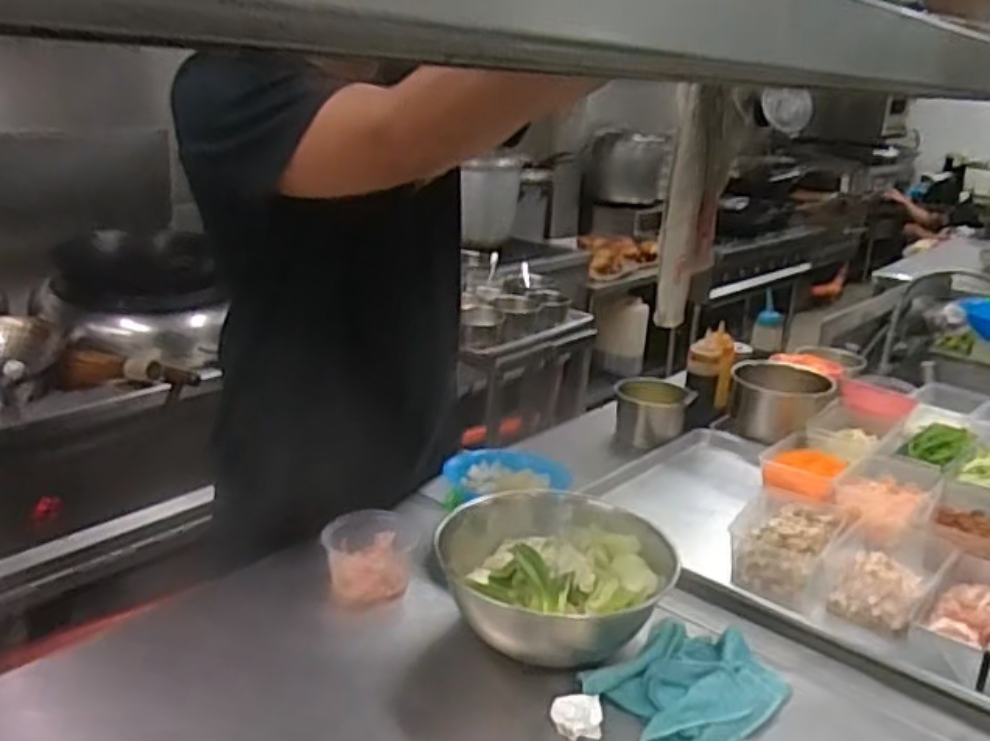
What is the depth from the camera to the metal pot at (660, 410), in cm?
160.0
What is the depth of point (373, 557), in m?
1.062
